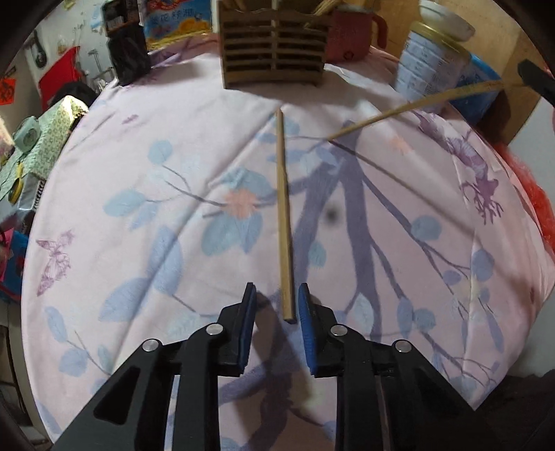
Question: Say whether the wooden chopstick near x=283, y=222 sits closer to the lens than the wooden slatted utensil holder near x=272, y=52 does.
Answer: Yep

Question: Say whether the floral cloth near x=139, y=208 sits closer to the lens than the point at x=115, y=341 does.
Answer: Nope

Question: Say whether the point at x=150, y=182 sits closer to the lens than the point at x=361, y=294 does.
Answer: Nope

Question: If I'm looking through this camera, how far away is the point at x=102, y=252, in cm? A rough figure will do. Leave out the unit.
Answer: 13

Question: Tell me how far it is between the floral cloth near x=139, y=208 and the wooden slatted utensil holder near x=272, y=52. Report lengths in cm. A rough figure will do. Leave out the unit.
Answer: 24

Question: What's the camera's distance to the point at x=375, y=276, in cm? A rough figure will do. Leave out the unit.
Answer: 14

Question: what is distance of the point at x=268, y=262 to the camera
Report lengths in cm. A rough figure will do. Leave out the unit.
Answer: 14

